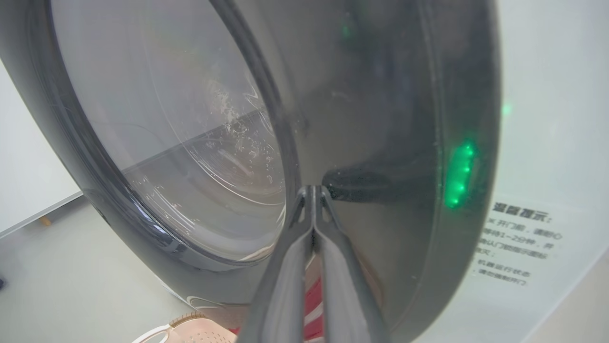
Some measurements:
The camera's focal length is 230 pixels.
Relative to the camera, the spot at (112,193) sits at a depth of 28 cm.
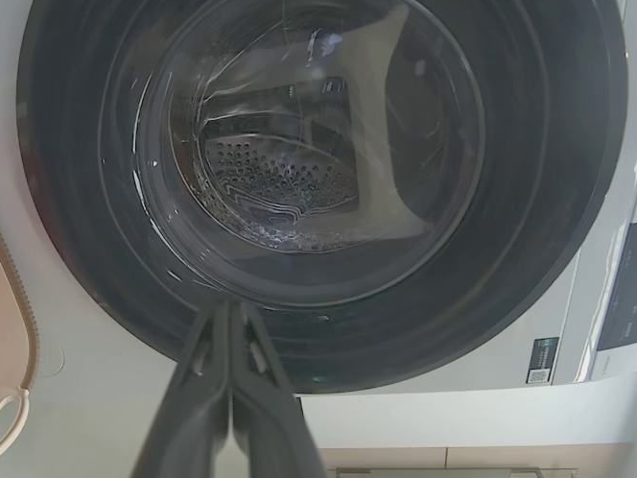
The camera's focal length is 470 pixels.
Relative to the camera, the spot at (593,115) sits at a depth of 33 cm.
